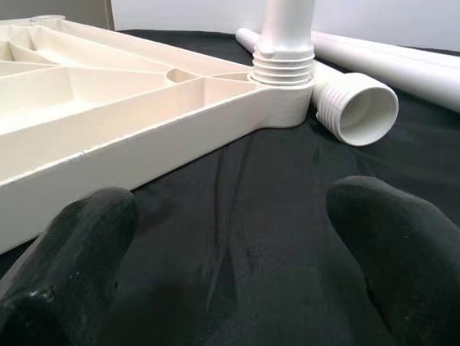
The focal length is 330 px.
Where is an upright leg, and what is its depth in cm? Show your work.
Pixel: (288, 11)
Endpoints: (263, 24), (310, 29)
Size in the image = sqrt((310 - 263)**2 + (29 - 24)**2) = 47 px
True size ~ 3.3 cm
Distance from the camera = focal length * true size / size in the image = 330 * 3.3 / 47 = 23.2 cm
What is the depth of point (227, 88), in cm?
25.0
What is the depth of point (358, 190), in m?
0.088
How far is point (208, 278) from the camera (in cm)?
13.5
